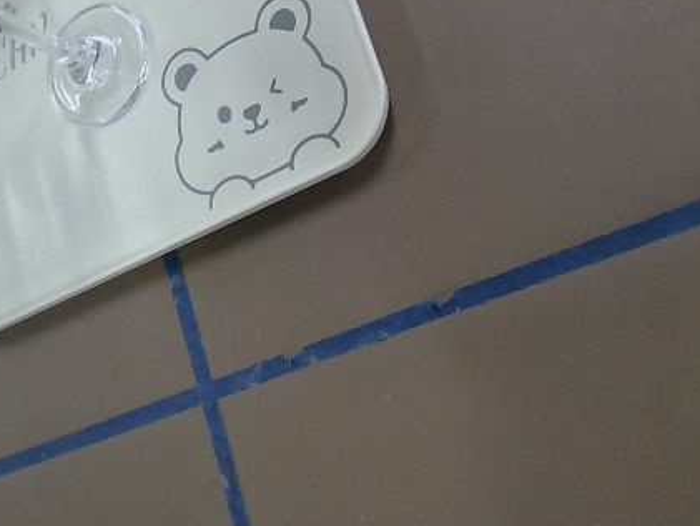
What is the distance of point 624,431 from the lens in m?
0.315

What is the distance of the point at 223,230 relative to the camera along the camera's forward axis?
15.64 inches

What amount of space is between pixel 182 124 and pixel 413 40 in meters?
0.133

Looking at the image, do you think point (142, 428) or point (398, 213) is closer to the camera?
point (398, 213)

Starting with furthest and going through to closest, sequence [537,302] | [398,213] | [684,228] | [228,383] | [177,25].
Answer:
[177,25]
[228,383]
[398,213]
[537,302]
[684,228]

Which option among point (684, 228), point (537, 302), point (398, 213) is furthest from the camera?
point (398, 213)

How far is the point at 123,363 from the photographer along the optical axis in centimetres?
41.6

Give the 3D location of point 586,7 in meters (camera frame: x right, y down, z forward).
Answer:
(0.103, -0.112, 0.333)

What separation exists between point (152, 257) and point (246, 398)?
0.090 meters

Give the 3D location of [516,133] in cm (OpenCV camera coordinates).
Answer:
(7.4, -5.7, 34.1)

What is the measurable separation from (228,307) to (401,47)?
0.509 feet

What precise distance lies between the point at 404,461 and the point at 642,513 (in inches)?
3.99

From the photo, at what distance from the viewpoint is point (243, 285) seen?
39.0cm

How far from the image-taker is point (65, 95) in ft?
1.453

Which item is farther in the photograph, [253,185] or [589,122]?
[253,185]

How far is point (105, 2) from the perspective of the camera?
1.439 feet

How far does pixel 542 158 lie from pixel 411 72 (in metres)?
0.076

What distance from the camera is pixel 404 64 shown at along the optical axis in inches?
14.37

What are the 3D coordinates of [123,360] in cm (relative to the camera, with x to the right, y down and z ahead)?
(-12.2, 5.2, 41.6)

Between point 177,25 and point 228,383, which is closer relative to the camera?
point 228,383

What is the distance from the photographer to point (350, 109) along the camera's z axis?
371 millimetres

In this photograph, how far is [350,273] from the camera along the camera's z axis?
1.207ft

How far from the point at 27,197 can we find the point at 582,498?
0.342 m
